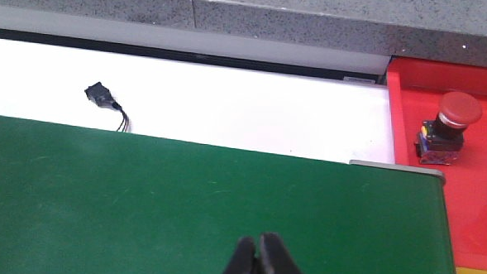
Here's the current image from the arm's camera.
<question>If the gripper's fingertips can travel only 0.6 meters, is the red button within reach? Write 1 for yes and 0 for no.</question>
<answer>1</answer>
<question>Straight-line from the fingertips, is the red tray near 485,239 further than 0.2 meters away? Write 1 for yes and 0 for no.</question>
<answer>1</answer>
